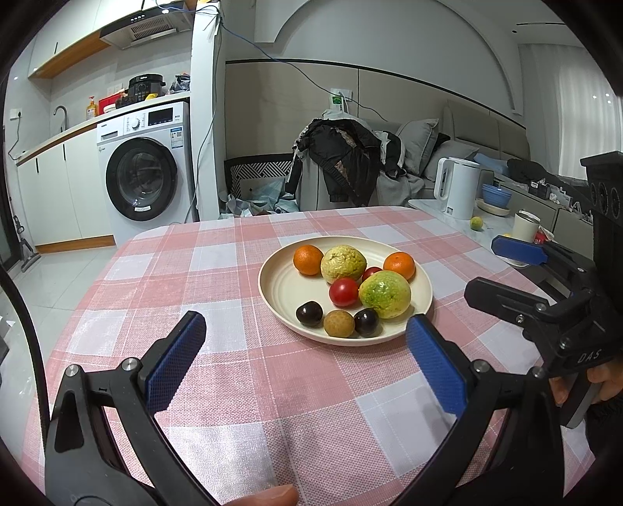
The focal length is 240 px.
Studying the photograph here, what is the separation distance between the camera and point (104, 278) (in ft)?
0.936

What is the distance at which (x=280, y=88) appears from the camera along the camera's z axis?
1588 mm

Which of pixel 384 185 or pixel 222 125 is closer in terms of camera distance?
pixel 384 185

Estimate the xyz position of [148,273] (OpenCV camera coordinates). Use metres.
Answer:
(-0.241, 0.045, 0.308)

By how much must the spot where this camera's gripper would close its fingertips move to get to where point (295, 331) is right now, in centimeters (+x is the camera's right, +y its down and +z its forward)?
(-0.9, 4.3, 7.4)

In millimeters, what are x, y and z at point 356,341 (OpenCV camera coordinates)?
(43, 81, 186)

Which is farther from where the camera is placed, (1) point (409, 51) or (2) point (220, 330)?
(1) point (409, 51)

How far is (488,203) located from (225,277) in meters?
1.187

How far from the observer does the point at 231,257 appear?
0.360m

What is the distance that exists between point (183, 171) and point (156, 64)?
4.222ft

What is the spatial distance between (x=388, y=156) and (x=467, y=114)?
161.9 cm

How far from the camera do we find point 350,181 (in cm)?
106.4

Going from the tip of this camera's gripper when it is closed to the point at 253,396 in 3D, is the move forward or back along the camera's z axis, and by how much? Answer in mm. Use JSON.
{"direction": "forward", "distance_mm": 29}

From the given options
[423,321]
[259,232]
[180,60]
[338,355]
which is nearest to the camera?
[423,321]

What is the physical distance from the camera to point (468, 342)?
0.192 meters

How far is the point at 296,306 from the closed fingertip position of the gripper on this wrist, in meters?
0.128

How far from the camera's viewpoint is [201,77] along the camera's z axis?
1.002 m

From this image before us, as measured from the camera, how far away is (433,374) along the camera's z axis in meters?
0.076

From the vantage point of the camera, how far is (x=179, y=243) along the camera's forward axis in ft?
1.304

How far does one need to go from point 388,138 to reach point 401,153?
0.158 meters

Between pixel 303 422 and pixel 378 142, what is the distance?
4.578ft

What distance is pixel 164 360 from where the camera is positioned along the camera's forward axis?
0.069 metres

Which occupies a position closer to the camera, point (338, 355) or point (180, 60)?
point (338, 355)

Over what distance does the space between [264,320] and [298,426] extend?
123 mm

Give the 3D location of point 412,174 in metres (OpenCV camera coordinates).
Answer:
(0.639, -0.418, 1.301)

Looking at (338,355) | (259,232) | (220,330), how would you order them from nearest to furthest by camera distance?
(338,355) < (220,330) < (259,232)

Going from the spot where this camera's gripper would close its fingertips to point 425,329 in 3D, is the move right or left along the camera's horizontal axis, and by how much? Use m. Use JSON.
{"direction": "right", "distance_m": 0.053}
